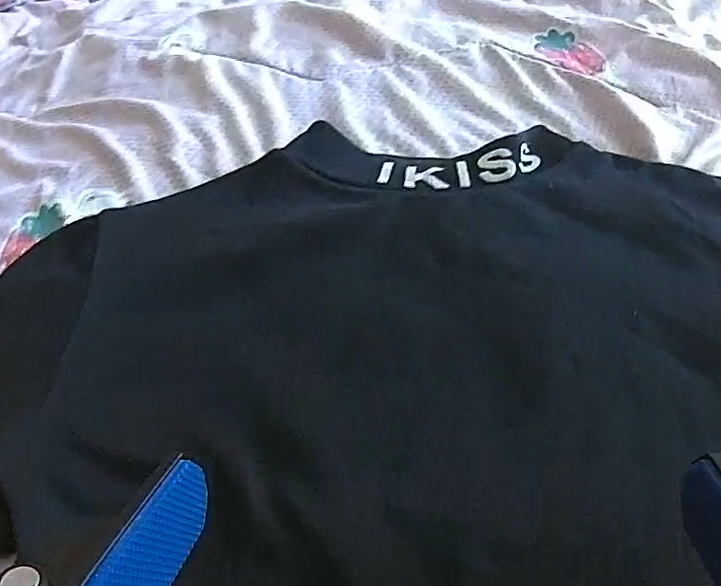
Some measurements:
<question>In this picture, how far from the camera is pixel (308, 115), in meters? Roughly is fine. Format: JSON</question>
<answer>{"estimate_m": 0.36}</answer>
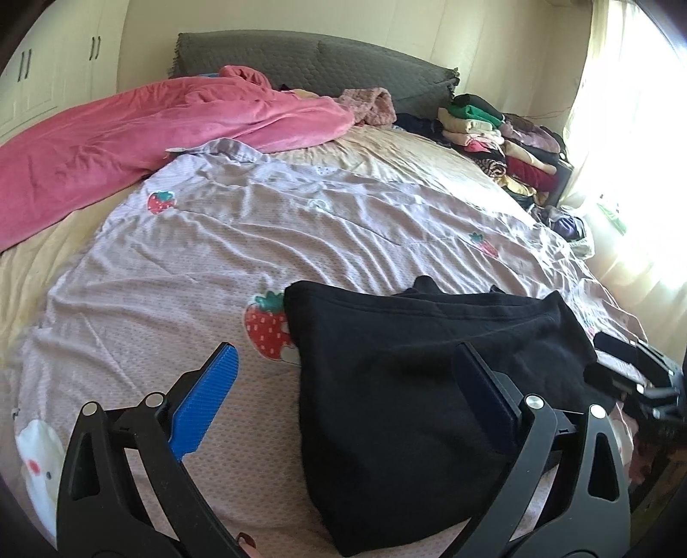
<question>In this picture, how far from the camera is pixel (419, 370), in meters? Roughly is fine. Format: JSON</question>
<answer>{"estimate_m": 0.20}</answer>
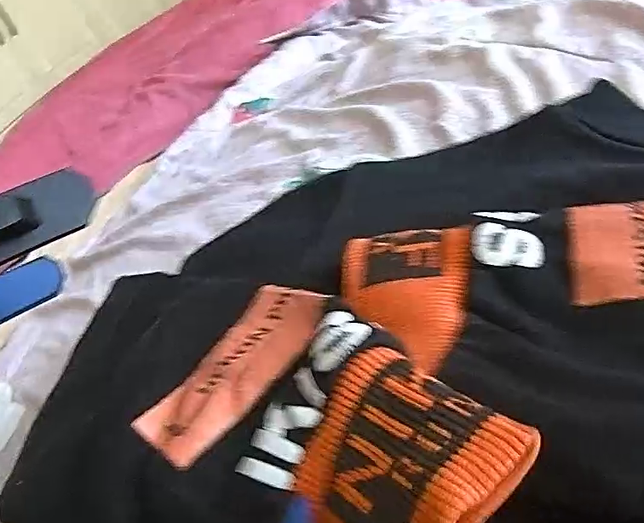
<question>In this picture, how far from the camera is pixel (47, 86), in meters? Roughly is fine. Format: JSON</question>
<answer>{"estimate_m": 1.96}</answer>
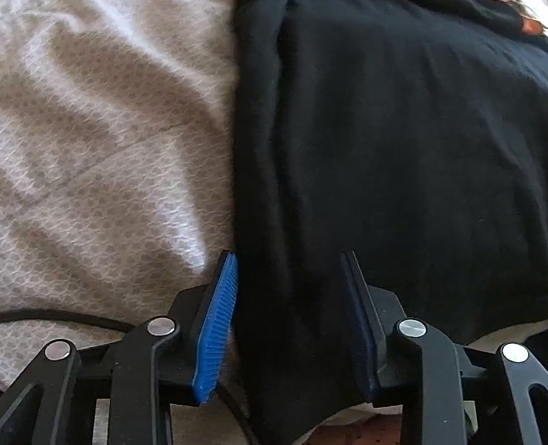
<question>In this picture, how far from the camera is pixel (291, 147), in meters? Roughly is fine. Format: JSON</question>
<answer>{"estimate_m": 0.13}</answer>
